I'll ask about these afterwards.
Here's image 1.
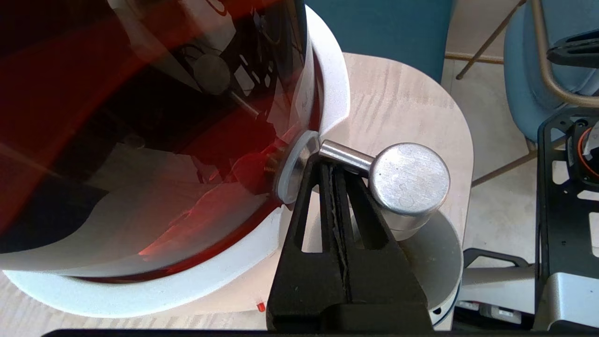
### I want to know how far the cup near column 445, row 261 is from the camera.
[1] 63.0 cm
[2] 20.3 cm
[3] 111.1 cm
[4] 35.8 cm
2

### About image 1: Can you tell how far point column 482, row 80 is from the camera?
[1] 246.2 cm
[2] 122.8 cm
2

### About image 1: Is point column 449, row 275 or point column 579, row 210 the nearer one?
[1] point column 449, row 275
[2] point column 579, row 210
1

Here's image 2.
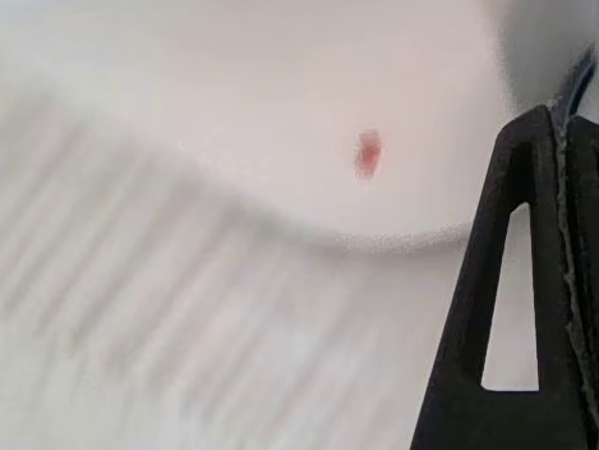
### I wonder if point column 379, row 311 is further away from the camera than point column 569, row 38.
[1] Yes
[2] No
1

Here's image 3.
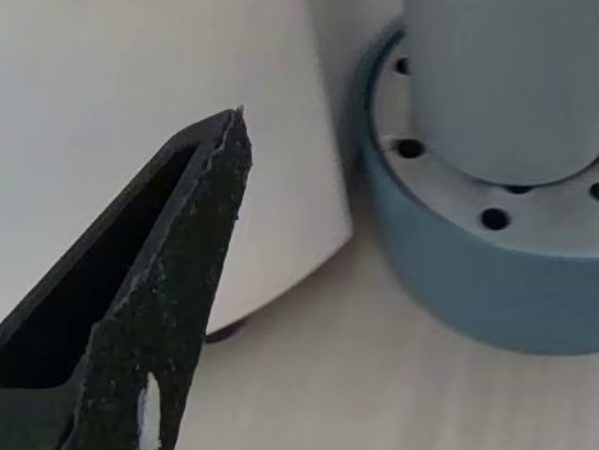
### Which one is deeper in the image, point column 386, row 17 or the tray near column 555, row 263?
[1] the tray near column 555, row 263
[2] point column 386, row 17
2

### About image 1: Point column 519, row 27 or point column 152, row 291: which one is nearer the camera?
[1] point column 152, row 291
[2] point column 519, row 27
1

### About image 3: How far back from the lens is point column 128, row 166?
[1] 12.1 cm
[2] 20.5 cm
2

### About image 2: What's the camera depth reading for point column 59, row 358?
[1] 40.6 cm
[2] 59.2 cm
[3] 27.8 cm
1

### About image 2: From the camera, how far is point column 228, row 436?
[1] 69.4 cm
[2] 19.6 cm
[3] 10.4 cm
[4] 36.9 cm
4

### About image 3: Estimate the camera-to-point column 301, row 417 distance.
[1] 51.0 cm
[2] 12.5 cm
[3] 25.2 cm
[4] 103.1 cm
3

